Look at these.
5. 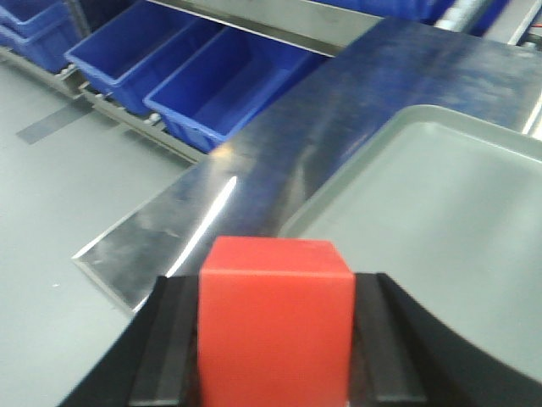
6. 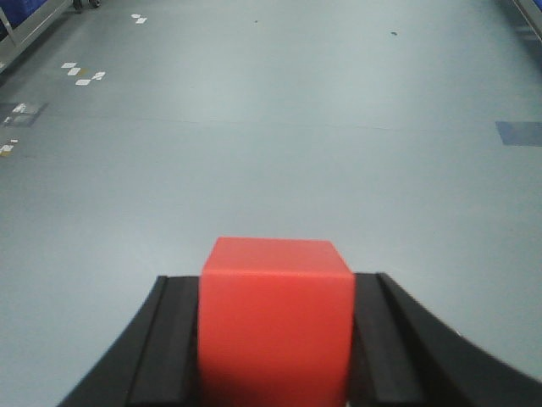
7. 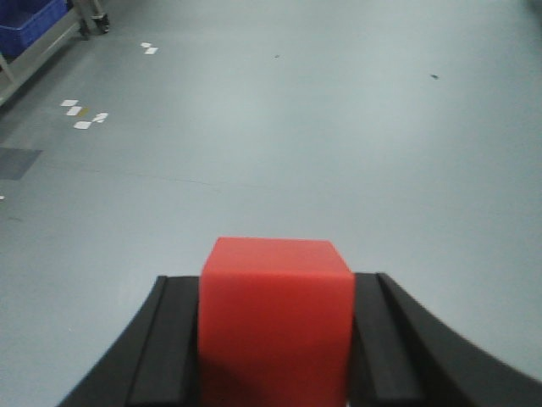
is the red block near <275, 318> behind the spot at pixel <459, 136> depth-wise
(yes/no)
No
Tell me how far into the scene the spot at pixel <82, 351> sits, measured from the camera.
~1100 millimeters
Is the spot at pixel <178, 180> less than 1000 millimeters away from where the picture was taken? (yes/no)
No
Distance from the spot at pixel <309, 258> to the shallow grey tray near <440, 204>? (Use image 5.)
~283 millimeters
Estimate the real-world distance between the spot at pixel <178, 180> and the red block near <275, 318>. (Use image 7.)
~1433 millimeters
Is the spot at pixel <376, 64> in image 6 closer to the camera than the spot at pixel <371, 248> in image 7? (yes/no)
No
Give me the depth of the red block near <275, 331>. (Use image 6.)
~88 millimeters
